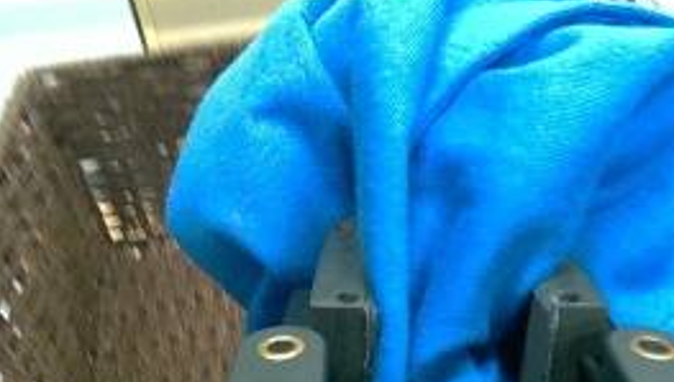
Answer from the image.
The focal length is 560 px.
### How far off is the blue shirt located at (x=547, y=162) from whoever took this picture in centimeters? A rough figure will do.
8 centimetres

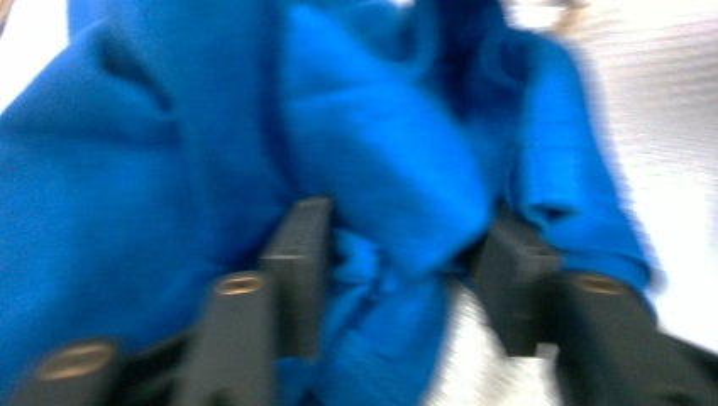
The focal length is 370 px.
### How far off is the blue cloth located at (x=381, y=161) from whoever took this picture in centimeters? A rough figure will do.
8 centimetres

